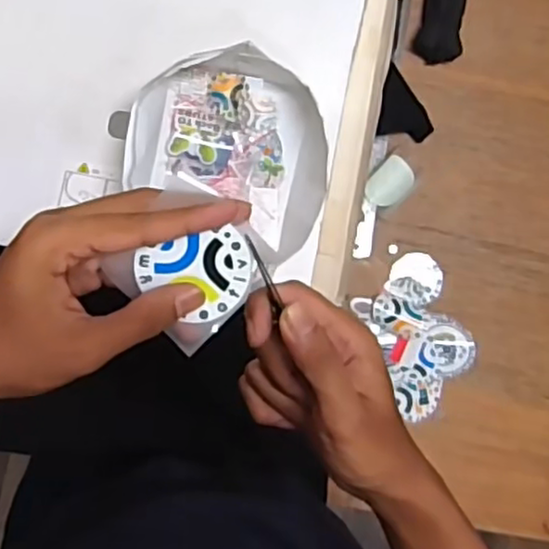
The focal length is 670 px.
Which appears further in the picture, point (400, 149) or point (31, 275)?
point (400, 149)

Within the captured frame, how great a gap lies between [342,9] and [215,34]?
0.114 meters

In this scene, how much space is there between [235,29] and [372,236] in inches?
11.38

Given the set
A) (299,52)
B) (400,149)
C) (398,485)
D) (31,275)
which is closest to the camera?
(31,275)

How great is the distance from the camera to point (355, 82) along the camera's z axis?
586 millimetres

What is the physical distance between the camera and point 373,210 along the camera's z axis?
0.754 m

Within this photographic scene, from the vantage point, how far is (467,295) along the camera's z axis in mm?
772

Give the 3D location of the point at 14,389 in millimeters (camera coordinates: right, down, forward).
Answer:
(-123, 54, 314)

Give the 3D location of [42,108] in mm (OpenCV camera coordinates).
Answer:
(-201, -143, 554)

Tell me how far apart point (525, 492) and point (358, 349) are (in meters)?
0.493

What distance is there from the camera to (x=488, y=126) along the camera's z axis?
77.6 cm

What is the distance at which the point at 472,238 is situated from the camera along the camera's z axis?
774mm

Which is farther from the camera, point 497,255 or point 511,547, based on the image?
point 511,547

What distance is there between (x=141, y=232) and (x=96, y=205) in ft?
0.093

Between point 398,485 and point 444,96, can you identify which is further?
point 444,96

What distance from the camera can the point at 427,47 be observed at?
2.474 feet

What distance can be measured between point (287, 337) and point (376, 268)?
0.423 metres

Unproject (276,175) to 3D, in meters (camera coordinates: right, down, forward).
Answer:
(0.001, -0.085, 0.570)

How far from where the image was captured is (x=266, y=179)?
566 millimetres

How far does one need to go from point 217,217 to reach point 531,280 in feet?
1.808

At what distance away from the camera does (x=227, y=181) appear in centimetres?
56.2

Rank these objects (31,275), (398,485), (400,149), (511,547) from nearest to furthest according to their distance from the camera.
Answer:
(31,275) < (398,485) < (400,149) < (511,547)

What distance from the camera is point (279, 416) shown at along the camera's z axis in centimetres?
40.3
